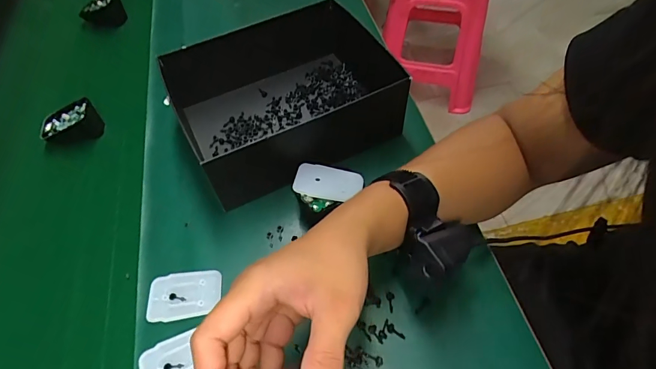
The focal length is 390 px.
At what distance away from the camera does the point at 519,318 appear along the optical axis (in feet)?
1.119

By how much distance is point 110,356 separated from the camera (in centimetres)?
35.4

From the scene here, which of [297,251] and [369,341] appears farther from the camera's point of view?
[369,341]

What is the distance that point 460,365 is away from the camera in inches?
12.92

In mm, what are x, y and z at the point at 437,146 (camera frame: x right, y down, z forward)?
(108, -38, 383)

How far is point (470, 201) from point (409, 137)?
0.128 metres

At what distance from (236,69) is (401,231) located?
0.326m

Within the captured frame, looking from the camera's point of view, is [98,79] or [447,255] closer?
[447,255]

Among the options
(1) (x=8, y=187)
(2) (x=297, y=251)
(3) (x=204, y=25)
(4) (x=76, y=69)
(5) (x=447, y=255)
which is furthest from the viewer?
(3) (x=204, y=25)

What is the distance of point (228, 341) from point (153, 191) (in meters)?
0.271

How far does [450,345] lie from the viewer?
0.337 m

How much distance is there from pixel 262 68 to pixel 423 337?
387mm

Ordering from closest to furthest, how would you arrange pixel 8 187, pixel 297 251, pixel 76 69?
pixel 297 251
pixel 8 187
pixel 76 69

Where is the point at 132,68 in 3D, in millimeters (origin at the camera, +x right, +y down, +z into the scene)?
(-353, -210, 700)

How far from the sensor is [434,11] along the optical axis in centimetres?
139.5

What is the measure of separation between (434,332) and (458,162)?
158 mm

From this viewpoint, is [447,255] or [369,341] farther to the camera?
[369,341]

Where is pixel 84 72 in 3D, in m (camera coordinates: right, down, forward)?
(-0.434, -0.200, 0.692)

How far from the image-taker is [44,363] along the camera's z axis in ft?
1.152

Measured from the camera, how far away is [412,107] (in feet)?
1.533

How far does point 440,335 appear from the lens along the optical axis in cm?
34.1

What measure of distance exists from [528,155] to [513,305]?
0.479 ft

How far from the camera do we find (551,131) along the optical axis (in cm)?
36.2
